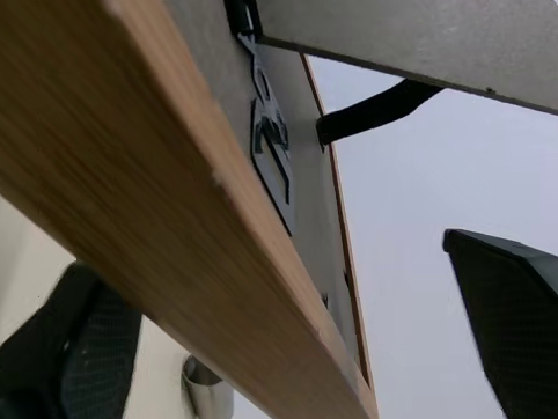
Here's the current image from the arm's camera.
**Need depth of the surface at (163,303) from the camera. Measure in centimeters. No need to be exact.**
The surface at (163,303) appears at a camera distance of 7 centimeters.

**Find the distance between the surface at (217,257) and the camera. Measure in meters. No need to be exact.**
From the lens, the surface at (217,257) is about 0.06 meters away.

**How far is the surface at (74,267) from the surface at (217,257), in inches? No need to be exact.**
The actual distance between the surface at (74,267) and the surface at (217,257) is close to 1 inch.

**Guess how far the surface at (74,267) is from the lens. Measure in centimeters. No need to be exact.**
The distance from the camera to the surface at (74,267) is 7 centimeters.

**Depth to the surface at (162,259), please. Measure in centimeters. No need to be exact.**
From the lens, the surface at (162,259) is about 6 centimeters away.

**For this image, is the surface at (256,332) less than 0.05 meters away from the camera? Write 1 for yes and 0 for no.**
0

